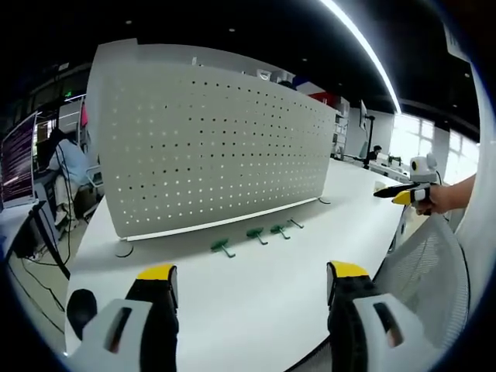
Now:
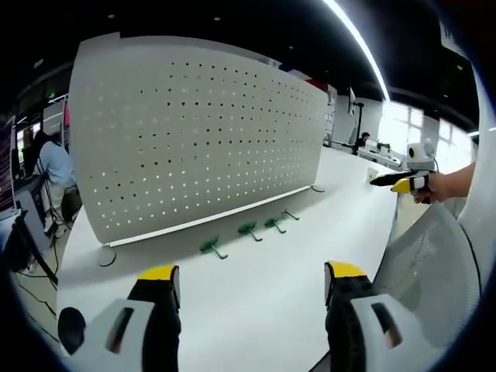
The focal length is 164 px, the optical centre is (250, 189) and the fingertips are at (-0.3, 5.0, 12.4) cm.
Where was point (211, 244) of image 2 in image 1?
[221, 244]
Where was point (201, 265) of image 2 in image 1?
[210, 263]
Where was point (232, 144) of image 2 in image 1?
[244, 157]
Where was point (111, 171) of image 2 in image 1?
[136, 174]
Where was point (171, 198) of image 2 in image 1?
[188, 201]
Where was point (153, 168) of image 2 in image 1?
[173, 174]
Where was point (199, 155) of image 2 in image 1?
[214, 165]
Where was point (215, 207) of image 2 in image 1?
[226, 212]
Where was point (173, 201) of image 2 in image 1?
[189, 204]
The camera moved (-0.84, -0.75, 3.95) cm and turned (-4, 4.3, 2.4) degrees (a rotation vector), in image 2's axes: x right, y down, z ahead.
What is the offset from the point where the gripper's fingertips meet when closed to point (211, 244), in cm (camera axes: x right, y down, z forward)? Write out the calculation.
Same point in image 1: (221, 244)
Lens distortion: small
With the camera's turn undone = (221, 244) rotated by (4, -4.3, -2.4) degrees = (211, 234)
Disparity in y = 234 - 244 = -10 px
Pixels from centre = 234 - 189 = 45 px
Depth = (focal length * move down - pixels from centre * move ahead) / disparity = (164 * (-0.75) - 45 * 3.95) / (-10) = (-123 - 177.75) / (-10) = -300.75 / (-10) = 30.1 cm
Right of the camera ≈ -7.6 cm
Down from the camera ≈ 10.6 cm
From the fingertips = (right, down, depth) - fingertips = (-7.6, 10.6, 30.1) - (-0.3, 5.0, 12.4) = (-7.3, 5.6, 17.7) cm
Between the fingers? no
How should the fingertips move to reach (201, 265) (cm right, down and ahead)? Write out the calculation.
Same point in image 1: (210, 263)
Lens distortion: too large to triangulate
Estimated depth ≈ 25.4 cm
Right of the camera ≈ -8.6 cm
Down from the camera ≈ 13.1 cm
From the fingertips = (right, down, depth) - fingertips = (-8.6, 13.1, 25.4) - (-0.3, 5.0, 12.4) = (-8.3, 8.1, 13.0) cm
Between the fingers? no
